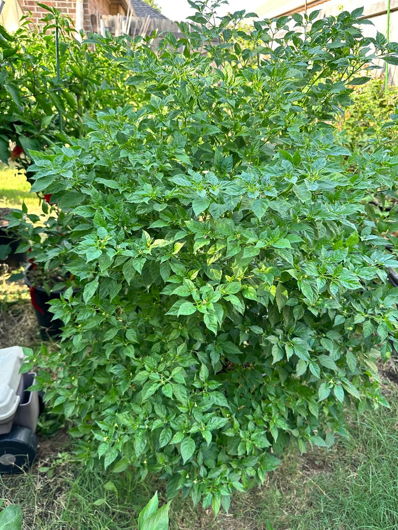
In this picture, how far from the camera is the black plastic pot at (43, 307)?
2.43 metres.
